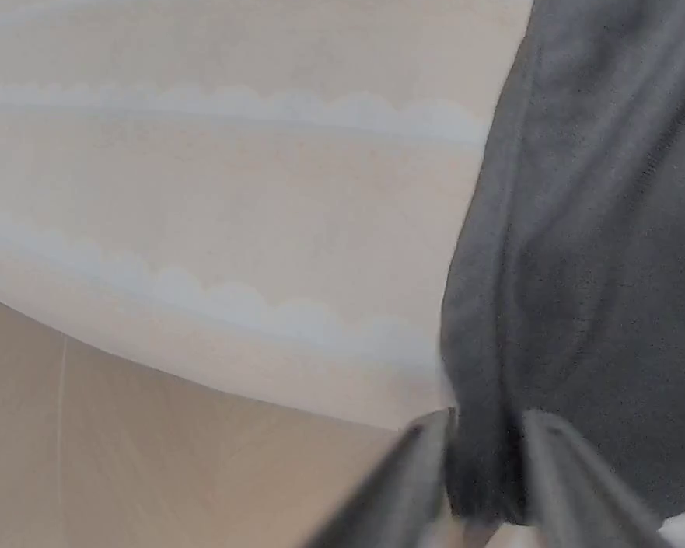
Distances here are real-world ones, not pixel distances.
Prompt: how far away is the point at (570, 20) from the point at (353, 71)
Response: around 8.8 centimetres

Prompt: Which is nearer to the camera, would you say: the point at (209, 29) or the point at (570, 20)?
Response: the point at (570, 20)

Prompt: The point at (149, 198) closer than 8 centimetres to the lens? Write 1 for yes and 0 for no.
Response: 0

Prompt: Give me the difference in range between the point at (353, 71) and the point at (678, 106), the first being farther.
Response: around 5.3 centimetres

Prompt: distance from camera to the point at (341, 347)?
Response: around 14.0 centimetres

